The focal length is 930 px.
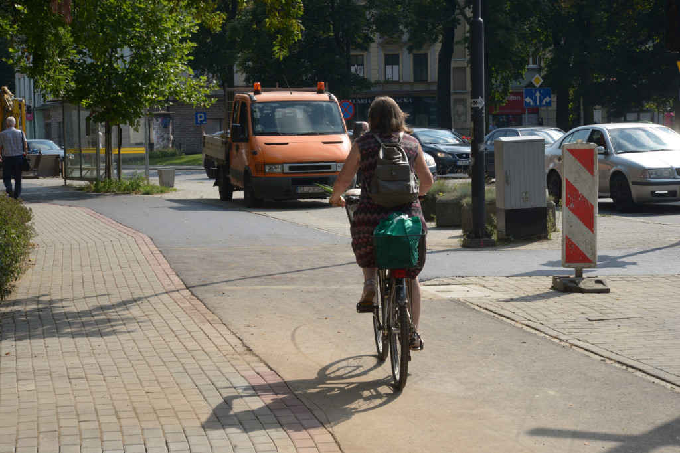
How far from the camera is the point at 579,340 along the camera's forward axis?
21.3ft

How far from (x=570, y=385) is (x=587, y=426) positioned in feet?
2.48

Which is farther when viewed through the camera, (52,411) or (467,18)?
(467,18)

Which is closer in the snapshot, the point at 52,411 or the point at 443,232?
the point at 52,411

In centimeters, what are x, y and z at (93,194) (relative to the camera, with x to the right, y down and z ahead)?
(-623, -80, 2348)

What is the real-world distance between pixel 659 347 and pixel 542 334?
84cm

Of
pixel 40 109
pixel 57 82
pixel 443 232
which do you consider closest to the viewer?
pixel 443 232

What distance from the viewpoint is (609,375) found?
5555 millimetres

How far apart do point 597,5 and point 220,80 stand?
973 inches

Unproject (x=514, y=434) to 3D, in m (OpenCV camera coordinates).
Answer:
(0.85, 1.01, 4.52)

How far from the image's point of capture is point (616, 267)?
10.0 meters

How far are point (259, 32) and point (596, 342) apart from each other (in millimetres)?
37818

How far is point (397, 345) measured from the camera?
538 cm

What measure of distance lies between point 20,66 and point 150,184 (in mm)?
5357

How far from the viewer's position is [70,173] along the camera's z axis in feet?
94.4

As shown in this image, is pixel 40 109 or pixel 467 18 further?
pixel 40 109

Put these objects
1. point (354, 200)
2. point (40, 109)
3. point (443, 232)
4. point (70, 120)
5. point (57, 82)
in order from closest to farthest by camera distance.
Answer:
point (354, 200)
point (443, 232)
point (57, 82)
point (70, 120)
point (40, 109)

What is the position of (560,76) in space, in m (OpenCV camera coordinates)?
(10.89, -7.44, 45.91)

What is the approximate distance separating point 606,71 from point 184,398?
42089 mm

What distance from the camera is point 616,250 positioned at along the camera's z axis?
37.3 ft

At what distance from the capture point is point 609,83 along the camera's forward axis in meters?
44.7

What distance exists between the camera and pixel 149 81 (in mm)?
23609

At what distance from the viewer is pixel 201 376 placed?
557 centimetres
